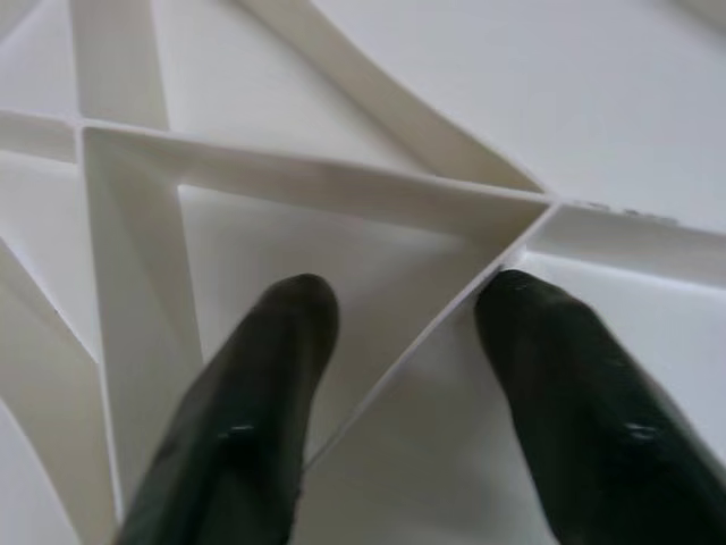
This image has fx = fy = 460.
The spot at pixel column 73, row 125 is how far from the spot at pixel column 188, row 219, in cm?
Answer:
3.7 cm.
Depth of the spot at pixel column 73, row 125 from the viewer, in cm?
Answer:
12.1 cm.
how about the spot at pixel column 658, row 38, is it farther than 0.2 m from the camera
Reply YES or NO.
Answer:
NO.
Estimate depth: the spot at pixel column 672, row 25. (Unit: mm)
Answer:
112 mm.
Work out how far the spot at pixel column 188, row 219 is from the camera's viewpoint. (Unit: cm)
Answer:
12.6 cm.
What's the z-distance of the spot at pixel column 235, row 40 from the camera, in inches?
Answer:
5.6 in.
